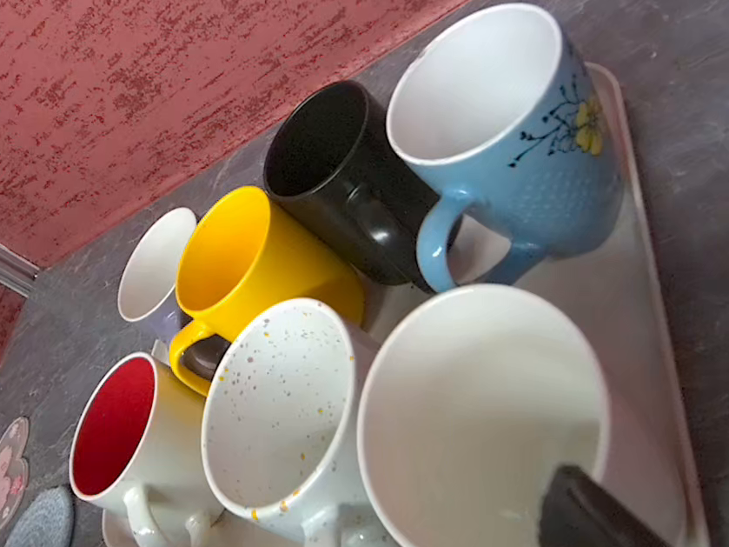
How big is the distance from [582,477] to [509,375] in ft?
0.486

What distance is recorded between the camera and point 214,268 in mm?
373

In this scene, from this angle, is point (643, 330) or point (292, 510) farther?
point (643, 330)

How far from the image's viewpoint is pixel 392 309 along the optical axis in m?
0.377

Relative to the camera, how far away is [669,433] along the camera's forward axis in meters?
0.264

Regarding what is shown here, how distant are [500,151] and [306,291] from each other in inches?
5.57

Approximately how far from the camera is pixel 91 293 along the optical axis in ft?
2.205

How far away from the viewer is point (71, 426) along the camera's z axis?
55.8 centimetres

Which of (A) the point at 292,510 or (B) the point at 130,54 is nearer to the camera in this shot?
(A) the point at 292,510

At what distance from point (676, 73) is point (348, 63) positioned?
298mm

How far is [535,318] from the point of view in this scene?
0.205 metres

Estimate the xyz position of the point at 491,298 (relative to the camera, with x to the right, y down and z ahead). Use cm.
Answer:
(4.0, 0.6, 21.3)

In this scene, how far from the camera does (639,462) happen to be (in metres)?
0.191

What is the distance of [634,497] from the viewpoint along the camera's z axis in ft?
0.614

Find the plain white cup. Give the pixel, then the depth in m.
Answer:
[480, 416], 0.254 m

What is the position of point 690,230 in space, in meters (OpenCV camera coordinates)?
(0.142, -0.021, 0.298)

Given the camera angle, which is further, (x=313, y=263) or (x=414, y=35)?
(x=414, y=35)

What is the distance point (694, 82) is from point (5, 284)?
89.8 cm
